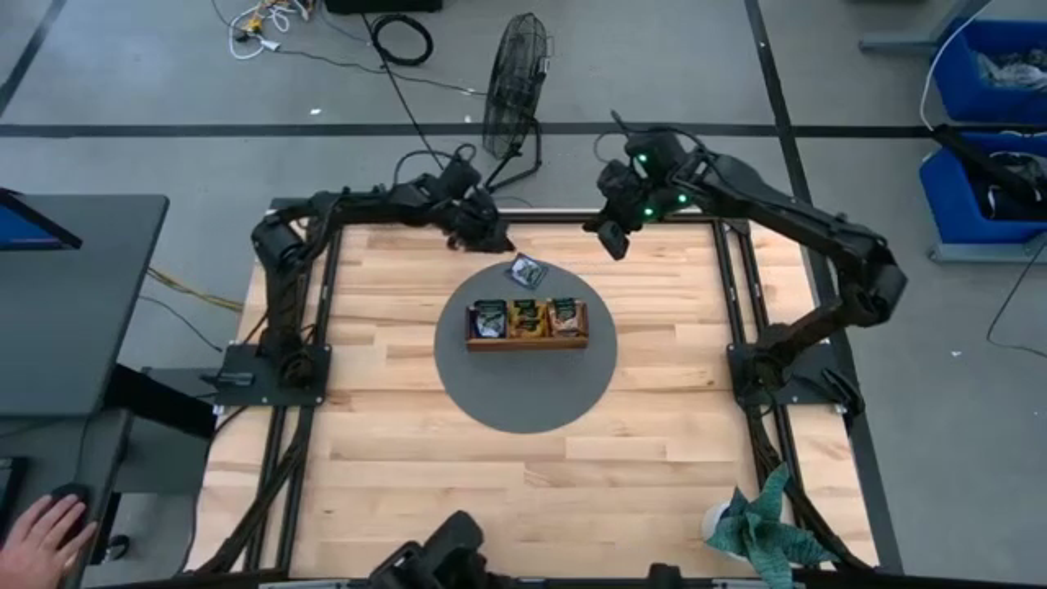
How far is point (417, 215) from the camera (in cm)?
89.6
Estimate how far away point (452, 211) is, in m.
0.982
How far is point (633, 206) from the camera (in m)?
0.807
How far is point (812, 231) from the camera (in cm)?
66.1
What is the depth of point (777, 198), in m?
0.686
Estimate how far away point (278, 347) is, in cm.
88.6
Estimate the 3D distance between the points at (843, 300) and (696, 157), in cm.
27.3
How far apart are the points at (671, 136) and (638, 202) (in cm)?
11.6
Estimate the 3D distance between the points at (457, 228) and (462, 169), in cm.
11.4
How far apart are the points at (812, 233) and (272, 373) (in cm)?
89.9
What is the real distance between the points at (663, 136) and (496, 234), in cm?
36.6
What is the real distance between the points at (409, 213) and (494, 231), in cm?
16.4
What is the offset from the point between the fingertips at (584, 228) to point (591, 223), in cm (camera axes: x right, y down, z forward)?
0.8, -0.5, -2.9
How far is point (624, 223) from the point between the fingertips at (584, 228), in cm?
10.0
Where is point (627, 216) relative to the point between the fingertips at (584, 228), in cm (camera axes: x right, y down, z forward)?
5.7, -0.7, -8.6
